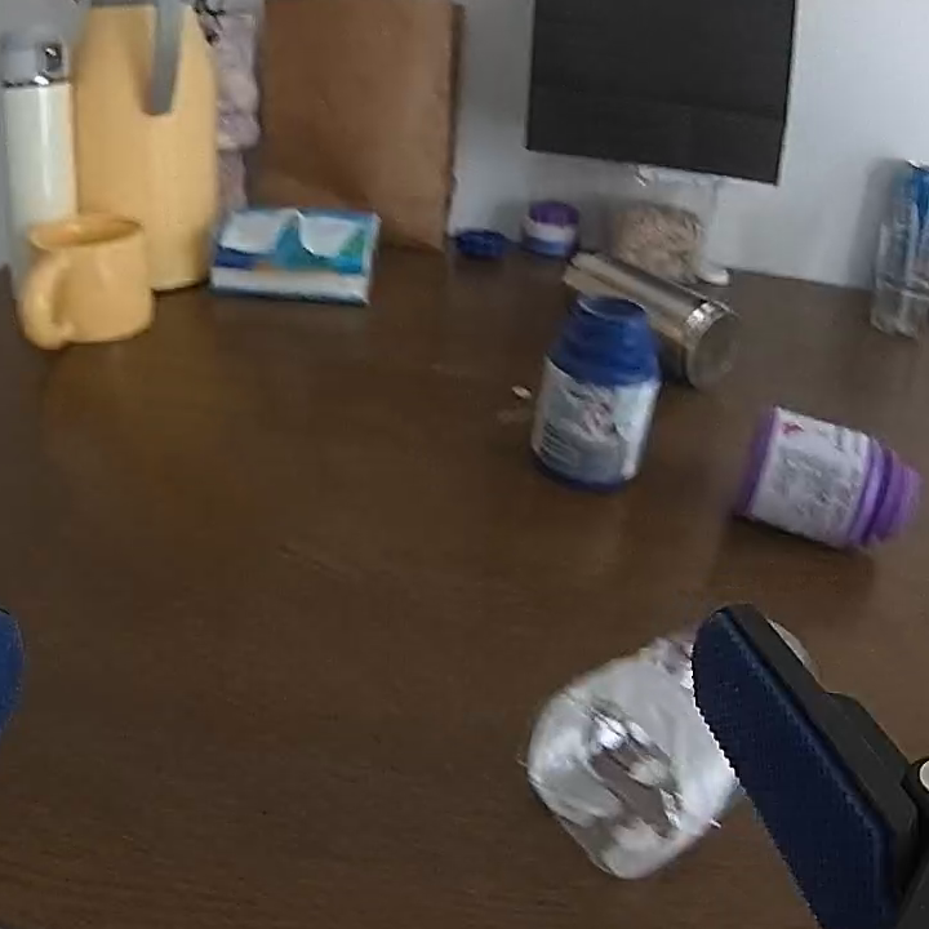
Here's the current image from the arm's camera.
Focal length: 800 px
Which way should the yellow jug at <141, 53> slide to get closer to the centre of the photo, right or left? Format: JSON
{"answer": "right"}
A curtain drawn across the picture starting from the left side would cover which first, the yellow jug or the purple bottle at <814, 479>? Format: JSON
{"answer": "the yellow jug"}
If a grayscale depth render shows close things white and distant things black, which would be blacker, the yellow jug or the purple bottle at <814, 479>? Format: JSON
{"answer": "the yellow jug"}
Horizontally speaking, is the yellow mug between the purple bottle at <814, 479> and the left edge of the image? Format: JSON
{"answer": "yes"}
Comparing closeness to the camera, which of these claims is a mistake: the yellow jug is nearer or the purple bottle at <814, 479> is nearer? Format: JSON
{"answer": "the yellow jug is nearer"}
A scan reads the image's pixels row by row starting from the bottom. Which does it reach first, the yellow jug or the blue jar? Format: JSON
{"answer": "the blue jar"}
